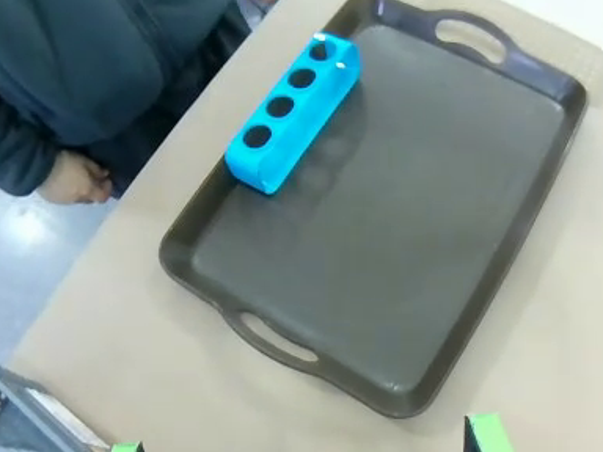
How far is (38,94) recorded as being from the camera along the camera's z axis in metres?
0.586

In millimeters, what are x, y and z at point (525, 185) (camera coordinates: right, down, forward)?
(217, -42, 526)

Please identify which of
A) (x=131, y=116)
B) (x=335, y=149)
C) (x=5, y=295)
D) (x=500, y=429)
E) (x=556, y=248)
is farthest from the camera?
(x=5, y=295)

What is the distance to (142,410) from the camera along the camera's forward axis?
496mm

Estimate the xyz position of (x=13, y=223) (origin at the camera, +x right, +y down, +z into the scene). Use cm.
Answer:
(-95.7, -2.4, 173.8)

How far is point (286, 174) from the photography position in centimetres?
55.6

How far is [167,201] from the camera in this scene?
58.0 centimetres

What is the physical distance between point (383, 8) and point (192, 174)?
290 mm

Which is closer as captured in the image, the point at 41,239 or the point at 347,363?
the point at 347,363

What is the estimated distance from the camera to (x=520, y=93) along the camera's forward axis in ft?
1.868

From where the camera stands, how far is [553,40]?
596 mm

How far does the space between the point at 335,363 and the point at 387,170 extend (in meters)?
0.194

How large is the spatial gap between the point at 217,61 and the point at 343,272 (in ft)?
1.369

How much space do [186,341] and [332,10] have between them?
0.418 metres

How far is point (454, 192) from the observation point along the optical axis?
53.2cm

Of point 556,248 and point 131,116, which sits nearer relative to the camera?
point 556,248

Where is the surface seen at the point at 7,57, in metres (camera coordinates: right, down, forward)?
(-0.307, -0.187, 0.533)

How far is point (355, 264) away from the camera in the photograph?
517 mm

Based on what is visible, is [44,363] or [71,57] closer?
[44,363]

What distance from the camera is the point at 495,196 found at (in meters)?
0.525

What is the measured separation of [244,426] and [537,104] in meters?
0.437

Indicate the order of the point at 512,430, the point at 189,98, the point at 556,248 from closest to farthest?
the point at 512,430, the point at 556,248, the point at 189,98

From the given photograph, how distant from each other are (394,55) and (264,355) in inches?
14.01
